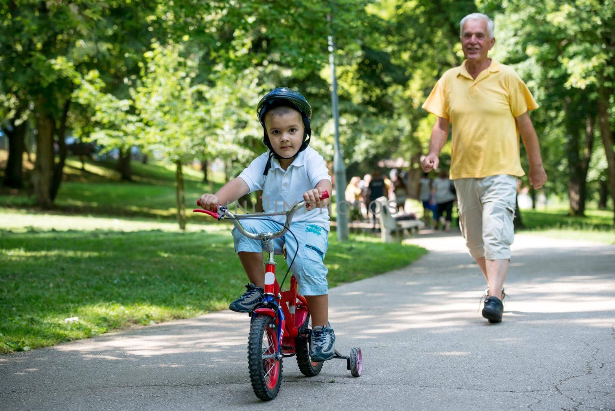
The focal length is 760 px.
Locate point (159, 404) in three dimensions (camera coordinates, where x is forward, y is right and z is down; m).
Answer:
(4.07, -0.80, 1.07)

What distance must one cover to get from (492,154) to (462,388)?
2.92 metres

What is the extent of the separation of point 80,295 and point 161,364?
3129 millimetres

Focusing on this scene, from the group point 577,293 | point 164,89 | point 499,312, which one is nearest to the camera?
point 499,312

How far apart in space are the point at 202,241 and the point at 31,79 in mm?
8700

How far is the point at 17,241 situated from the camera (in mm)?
13960

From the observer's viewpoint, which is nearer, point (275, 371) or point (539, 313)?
point (275, 371)

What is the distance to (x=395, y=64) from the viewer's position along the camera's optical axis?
90.8ft

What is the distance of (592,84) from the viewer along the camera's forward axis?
2034 cm

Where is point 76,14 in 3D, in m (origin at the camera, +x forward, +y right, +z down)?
(9.27, -2.82, -2.33)

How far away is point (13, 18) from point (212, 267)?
7138mm

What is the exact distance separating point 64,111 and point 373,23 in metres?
16.0

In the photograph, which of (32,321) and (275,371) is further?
(32,321)

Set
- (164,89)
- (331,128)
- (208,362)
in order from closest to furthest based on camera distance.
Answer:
(208,362), (164,89), (331,128)

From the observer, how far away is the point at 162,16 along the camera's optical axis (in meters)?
15.1

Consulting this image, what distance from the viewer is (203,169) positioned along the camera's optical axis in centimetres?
6208

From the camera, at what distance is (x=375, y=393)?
424 cm

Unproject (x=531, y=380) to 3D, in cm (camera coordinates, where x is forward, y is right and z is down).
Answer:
(443, 131, 102)

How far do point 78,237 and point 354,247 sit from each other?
5.67 meters

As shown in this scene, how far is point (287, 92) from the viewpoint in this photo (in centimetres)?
435

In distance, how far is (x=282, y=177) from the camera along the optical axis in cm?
456

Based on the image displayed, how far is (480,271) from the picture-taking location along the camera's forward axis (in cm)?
1108
